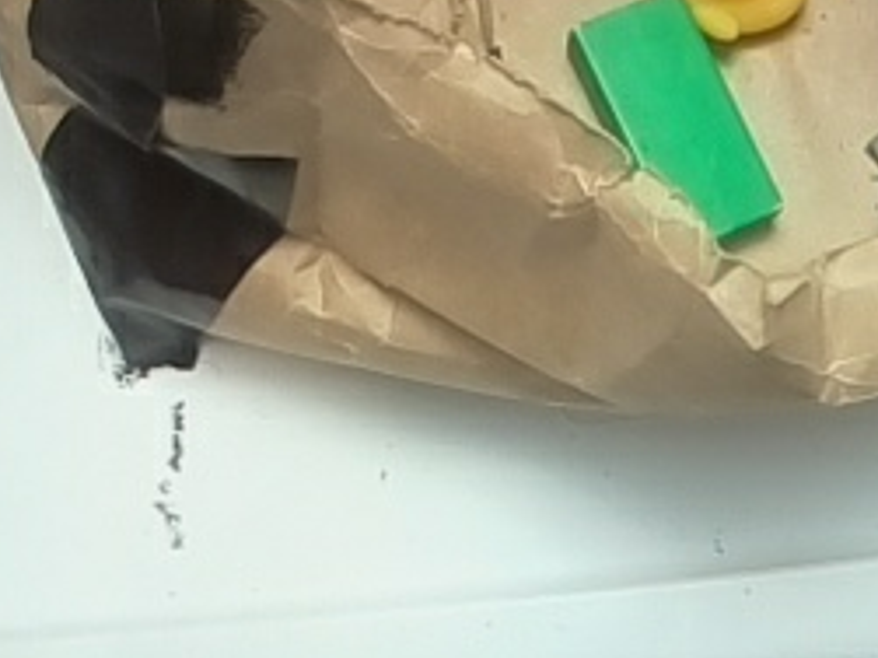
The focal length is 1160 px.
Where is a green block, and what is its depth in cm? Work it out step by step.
Pixel: (648, 71)
Endpoints: (620, 13), (731, 235)
Span in the image = sqrt((731 - 620)^2 + (235 - 13)^2) = 248 px
True span ≈ 6.0 cm
Distance from the camera = focal length * true span / span in the image = 1160 * 6.0 / 248 = 28.1 cm
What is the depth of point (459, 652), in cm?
27.9
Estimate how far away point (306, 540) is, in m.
0.282
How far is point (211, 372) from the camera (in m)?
0.285
